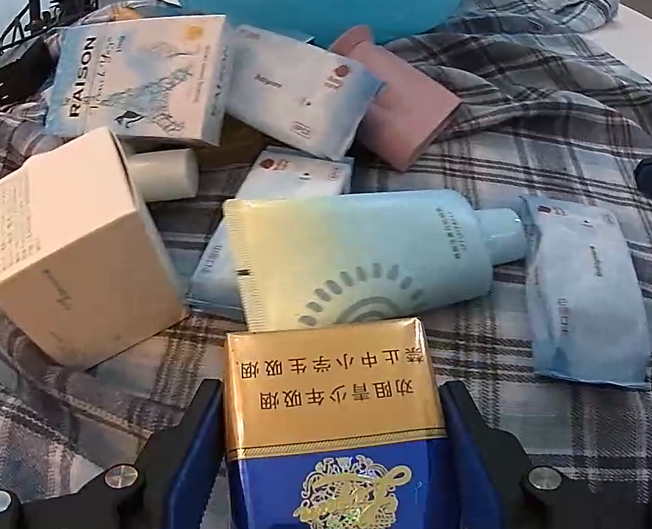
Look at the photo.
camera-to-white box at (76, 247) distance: 4.6 inches
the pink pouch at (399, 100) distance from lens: 8.0 inches
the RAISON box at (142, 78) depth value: 6.7 inches
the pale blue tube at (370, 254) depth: 5.6 inches
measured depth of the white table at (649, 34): 13.8 inches
